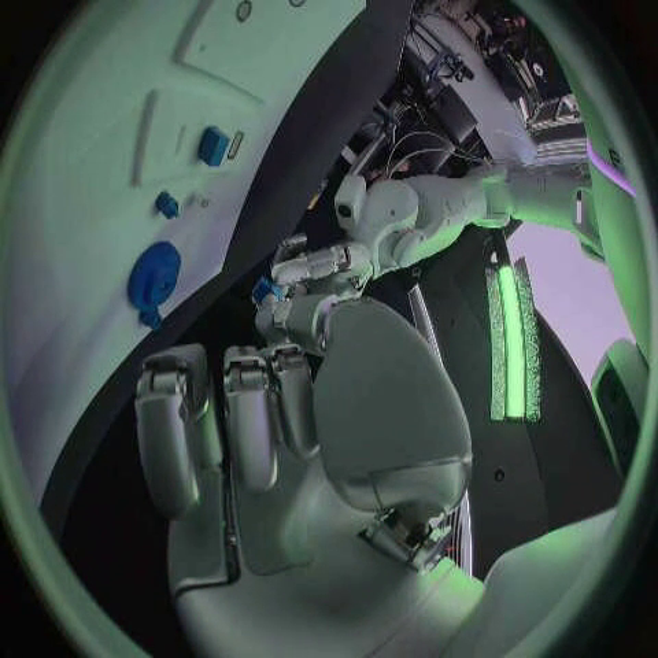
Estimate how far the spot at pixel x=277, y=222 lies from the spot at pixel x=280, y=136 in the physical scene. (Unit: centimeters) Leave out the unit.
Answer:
26.6
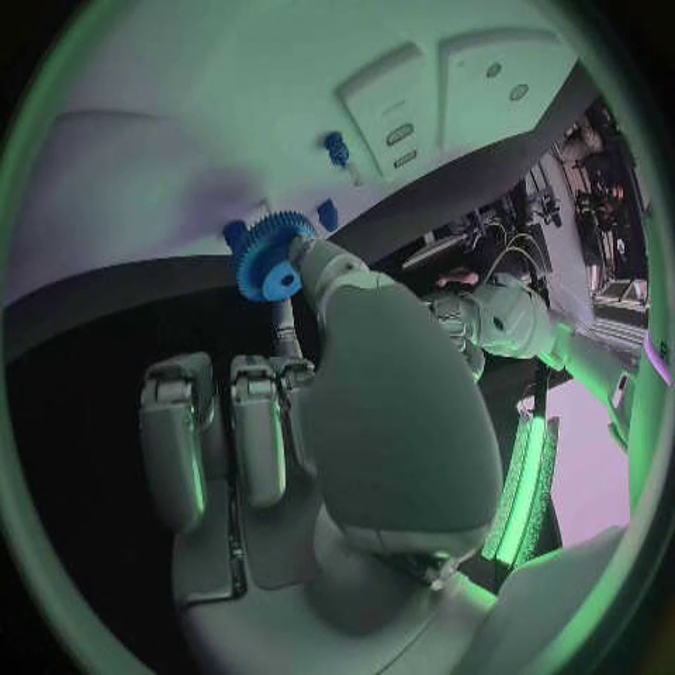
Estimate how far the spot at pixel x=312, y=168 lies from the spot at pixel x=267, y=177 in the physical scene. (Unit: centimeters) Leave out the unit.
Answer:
3.7
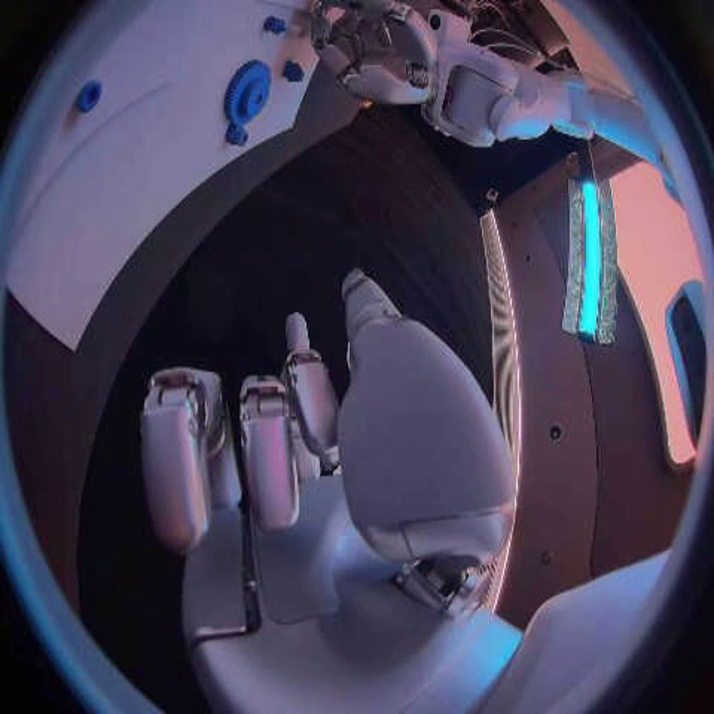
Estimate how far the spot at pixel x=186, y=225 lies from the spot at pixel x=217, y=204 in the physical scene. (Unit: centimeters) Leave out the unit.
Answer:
6.4
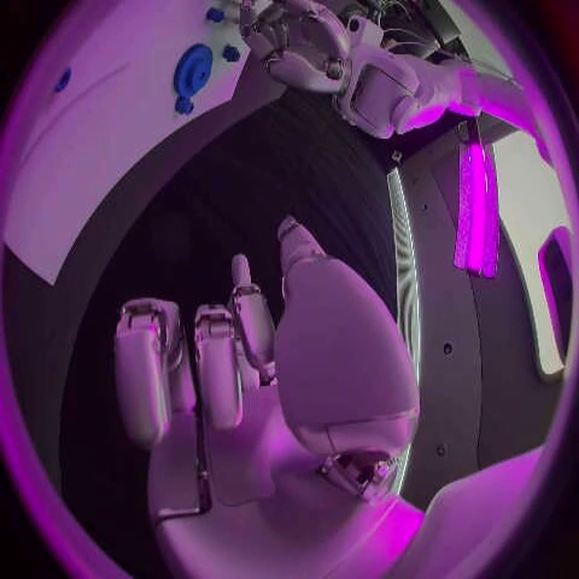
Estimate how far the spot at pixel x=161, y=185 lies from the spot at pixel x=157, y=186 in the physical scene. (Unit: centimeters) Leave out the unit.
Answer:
1.1
